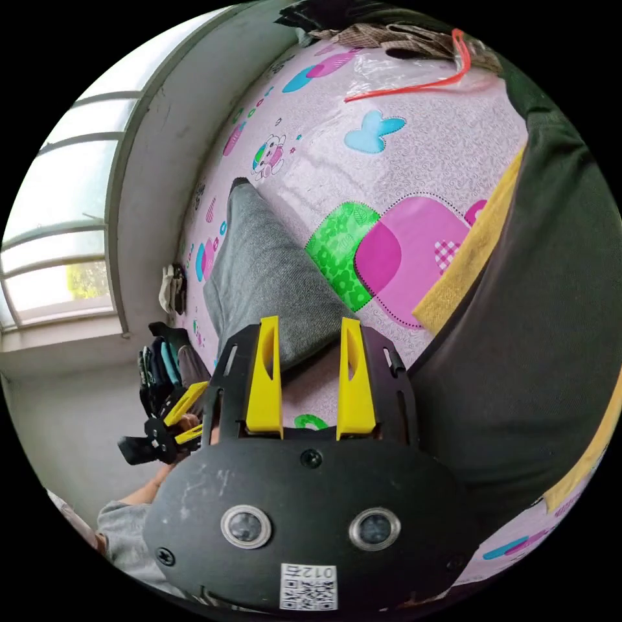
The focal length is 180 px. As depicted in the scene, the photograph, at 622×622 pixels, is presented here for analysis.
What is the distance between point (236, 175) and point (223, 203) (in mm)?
102

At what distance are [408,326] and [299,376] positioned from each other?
20.2 cm

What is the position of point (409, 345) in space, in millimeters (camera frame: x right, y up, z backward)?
(114, -33, -188)

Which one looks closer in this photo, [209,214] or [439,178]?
[439,178]

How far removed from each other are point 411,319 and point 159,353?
47.74 inches

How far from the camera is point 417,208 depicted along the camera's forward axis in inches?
6.36

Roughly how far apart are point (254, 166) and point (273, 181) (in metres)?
0.127

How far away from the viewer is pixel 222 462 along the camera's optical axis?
40 mm

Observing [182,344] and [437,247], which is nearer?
[437,247]

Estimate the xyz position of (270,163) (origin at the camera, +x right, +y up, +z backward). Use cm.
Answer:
(-8.8, 34.2, -31.5)

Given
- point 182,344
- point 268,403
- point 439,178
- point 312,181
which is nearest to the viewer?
point 268,403

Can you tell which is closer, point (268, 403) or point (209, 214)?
point (268, 403)

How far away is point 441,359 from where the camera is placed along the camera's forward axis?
0.432 ft

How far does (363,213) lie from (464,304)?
0.160 metres

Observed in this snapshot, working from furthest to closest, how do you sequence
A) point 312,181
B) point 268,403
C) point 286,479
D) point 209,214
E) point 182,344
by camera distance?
point 182,344 > point 209,214 > point 312,181 > point 268,403 > point 286,479

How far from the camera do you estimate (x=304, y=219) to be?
0.880ft

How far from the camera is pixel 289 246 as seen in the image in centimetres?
24.6

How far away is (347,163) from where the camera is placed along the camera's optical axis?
0.206 m

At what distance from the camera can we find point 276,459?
4.3 cm

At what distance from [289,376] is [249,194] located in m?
0.368

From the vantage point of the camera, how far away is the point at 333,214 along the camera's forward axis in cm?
23.5

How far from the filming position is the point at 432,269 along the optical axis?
16.3 centimetres

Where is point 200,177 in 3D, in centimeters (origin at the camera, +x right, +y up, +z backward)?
(-56.9, 72.2, -67.6)
